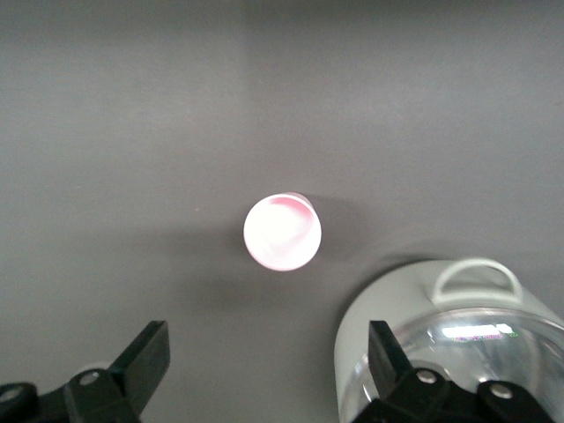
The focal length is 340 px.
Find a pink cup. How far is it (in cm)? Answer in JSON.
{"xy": [282, 233], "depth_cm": 39.4}
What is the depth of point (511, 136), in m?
0.368
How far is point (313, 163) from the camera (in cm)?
40.0
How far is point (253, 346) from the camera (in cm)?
45.6
